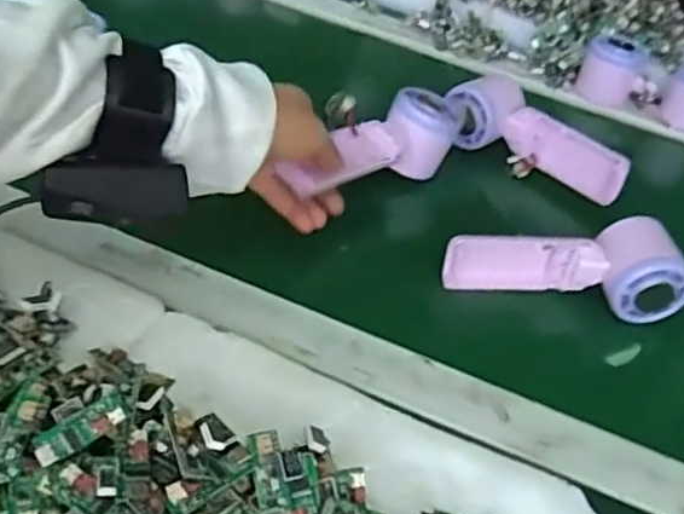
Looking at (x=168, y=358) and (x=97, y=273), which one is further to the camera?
(x=97, y=273)

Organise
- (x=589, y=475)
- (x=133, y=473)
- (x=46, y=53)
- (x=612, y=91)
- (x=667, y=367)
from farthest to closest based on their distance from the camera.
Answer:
(x=667, y=367) > (x=612, y=91) > (x=589, y=475) > (x=46, y=53) > (x=133, y=473)

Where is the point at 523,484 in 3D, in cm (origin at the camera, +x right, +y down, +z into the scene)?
(9.7, 12.1, 36.3)

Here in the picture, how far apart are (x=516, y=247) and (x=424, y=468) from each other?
0.568ft

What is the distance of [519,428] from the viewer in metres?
0.398

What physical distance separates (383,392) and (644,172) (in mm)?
455

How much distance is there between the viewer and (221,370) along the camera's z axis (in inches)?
15.42

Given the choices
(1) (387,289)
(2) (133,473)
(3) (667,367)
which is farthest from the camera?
(3) (667,367)

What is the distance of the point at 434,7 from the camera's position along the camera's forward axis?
0.758 m

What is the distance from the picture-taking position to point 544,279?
485 millimetres

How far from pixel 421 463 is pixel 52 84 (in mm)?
260

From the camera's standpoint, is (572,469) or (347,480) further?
(572,469)

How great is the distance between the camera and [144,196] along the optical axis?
36.7 centimetres

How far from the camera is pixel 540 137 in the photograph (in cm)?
58.2

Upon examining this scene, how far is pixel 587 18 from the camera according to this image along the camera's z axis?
72.2cm

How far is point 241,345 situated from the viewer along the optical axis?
0.408m

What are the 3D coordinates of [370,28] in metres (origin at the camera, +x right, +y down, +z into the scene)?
(0.032, -0.254, 0.780)

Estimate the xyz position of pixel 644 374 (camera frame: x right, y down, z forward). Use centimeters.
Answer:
(37.1, 14.4, 83.1)

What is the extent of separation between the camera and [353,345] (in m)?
0.425

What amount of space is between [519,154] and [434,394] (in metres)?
0.272

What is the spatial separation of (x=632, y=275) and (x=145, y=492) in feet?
1.074

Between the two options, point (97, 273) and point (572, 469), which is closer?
point (572, 469)

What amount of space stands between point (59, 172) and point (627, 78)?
552mm
